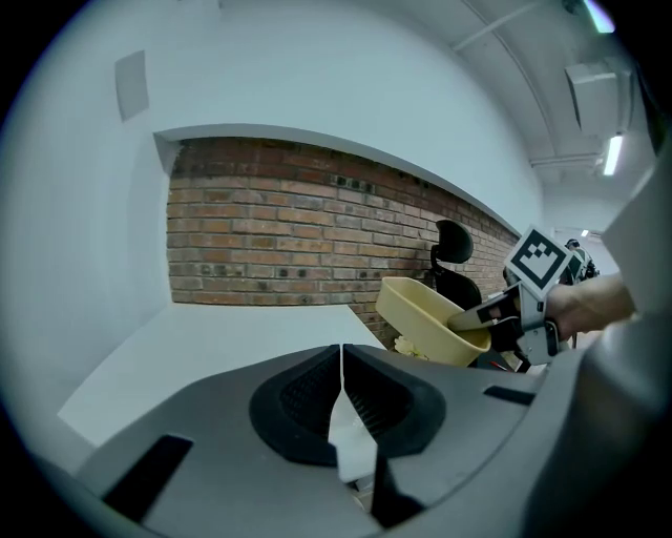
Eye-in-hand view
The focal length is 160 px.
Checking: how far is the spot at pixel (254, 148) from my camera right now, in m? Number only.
0.501
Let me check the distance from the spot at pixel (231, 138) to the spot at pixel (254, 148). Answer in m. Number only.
0.114
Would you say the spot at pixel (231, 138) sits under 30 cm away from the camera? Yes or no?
no
